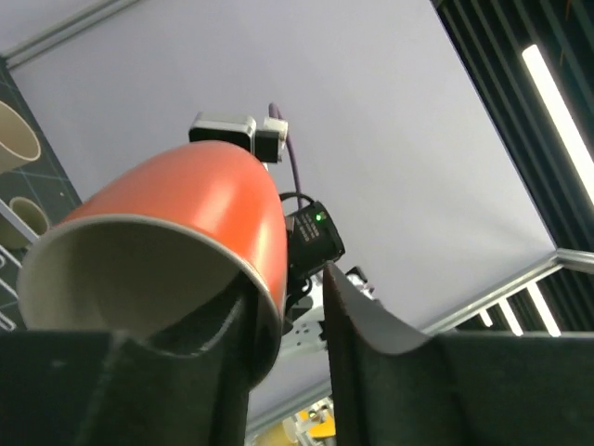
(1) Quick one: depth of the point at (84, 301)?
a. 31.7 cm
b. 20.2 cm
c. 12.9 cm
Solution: c
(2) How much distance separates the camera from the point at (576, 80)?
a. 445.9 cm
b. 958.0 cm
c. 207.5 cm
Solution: c
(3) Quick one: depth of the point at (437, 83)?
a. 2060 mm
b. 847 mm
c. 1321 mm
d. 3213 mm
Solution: b
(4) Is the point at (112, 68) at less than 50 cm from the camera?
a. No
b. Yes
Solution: a
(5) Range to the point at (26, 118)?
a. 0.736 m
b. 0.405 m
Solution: a
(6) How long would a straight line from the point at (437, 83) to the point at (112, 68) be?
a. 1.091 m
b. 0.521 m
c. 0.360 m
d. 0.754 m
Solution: d
